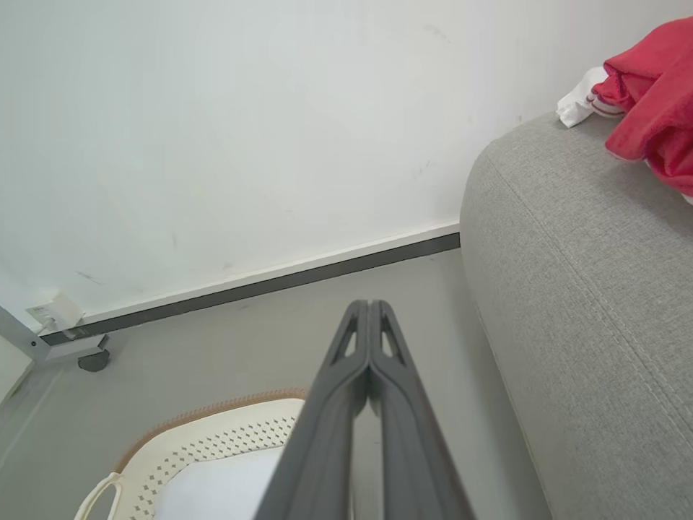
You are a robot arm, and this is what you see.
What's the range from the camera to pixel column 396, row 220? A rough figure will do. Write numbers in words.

seventy-seven centimetres

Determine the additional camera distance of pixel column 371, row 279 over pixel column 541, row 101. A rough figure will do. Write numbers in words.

twenty centimetres

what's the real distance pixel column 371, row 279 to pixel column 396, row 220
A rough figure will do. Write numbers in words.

fifteen centimetres

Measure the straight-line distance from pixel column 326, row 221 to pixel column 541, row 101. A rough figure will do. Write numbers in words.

forty-seven centimetres

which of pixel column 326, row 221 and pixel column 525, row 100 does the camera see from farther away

pixel column 326, row 221

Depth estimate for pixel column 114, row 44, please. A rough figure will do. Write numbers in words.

sixty centimetres

